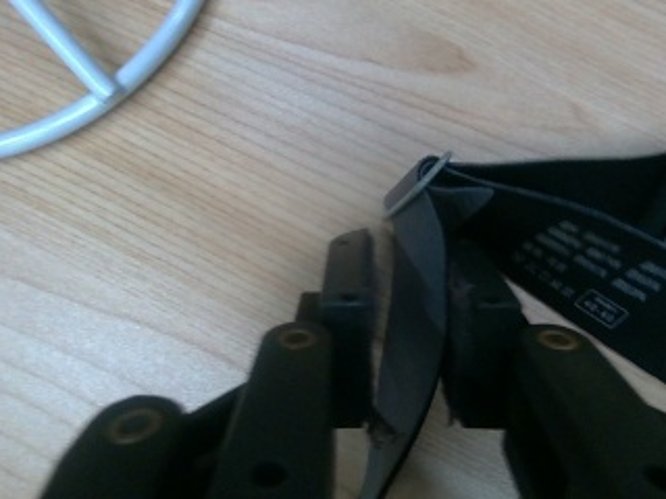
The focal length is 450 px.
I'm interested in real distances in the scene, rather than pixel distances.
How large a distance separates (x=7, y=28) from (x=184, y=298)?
0.277 ft

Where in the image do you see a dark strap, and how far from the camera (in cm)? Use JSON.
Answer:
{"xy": [415, 302], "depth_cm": 8.6}

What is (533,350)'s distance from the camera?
6.5 cm

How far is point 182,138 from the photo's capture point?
0.383 ft

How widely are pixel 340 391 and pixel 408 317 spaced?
0.83 inches

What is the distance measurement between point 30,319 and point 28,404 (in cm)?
2.0

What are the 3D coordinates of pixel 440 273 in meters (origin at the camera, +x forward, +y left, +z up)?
(0.082, -0.020, -0.004)

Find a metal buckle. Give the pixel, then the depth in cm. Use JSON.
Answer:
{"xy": [423, 188], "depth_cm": 8.9}

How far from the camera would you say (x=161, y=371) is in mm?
112

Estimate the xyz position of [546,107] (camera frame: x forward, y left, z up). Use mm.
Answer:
(116, -56, 37)

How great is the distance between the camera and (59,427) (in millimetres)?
111

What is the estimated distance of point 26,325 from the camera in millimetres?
113

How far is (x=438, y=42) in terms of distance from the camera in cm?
11.8

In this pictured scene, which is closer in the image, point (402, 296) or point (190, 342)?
point (402, 296)

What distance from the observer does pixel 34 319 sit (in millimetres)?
113

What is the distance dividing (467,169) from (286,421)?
0.08 m

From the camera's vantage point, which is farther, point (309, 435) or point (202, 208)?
point (202, 208)

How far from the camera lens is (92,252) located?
115mm
